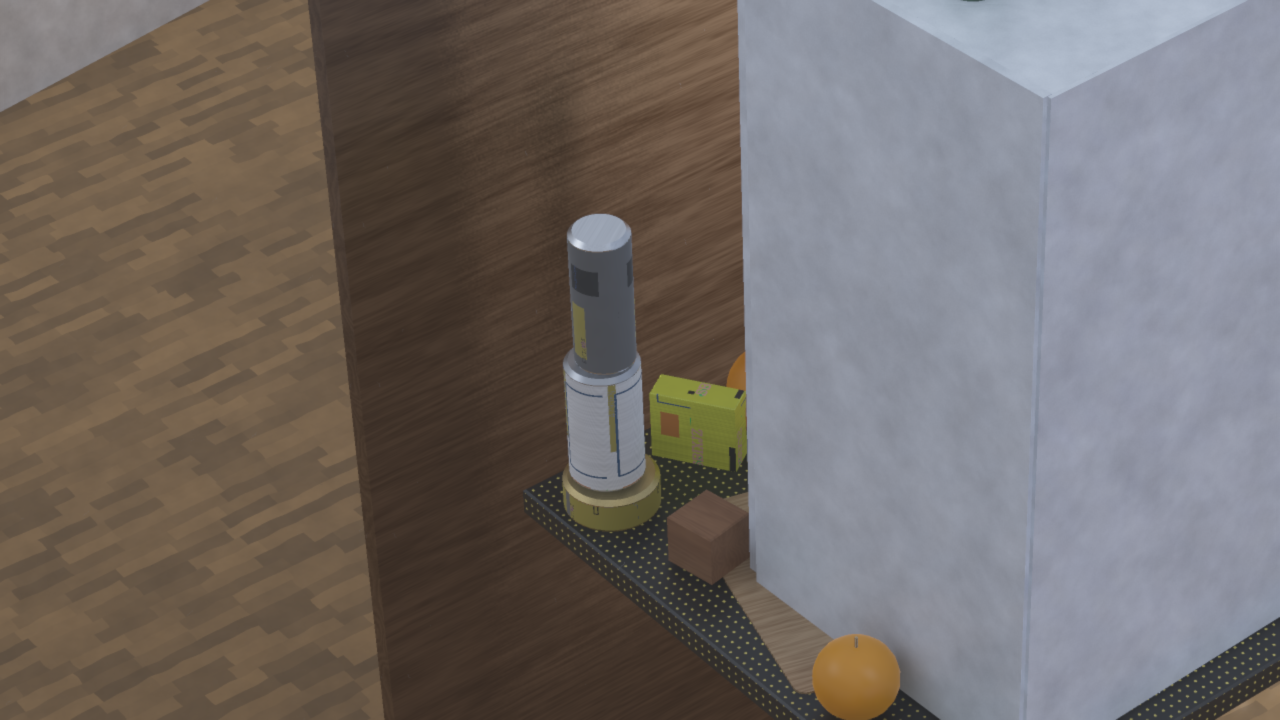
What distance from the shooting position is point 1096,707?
2798 mm

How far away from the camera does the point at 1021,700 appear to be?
272.9 centimetres

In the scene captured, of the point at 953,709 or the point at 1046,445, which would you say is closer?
the point at 1046,445

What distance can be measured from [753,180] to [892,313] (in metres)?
0.17

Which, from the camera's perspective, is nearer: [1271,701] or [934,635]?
[934,635]

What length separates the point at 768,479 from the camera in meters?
2.90

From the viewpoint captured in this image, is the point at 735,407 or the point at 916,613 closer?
the point at 916,613

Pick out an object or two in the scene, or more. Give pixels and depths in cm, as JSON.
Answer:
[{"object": "cube", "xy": [708, 537], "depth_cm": 294.9}, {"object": "box", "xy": [698, 423], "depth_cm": 308.3}]

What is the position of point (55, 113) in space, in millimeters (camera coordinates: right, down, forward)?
(-879, -371, 5290)

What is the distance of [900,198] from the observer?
101.64 inches

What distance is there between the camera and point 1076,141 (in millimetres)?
2440

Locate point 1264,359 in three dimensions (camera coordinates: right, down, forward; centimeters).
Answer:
(48.3, 0.0, 272.3)

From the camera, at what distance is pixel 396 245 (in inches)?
126.36

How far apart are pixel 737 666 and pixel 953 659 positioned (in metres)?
0.20

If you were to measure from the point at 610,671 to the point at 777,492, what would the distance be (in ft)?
2.76

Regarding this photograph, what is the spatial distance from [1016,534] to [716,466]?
515 millimetres

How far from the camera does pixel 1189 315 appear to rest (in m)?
2.63

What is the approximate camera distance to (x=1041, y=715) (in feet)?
9.03
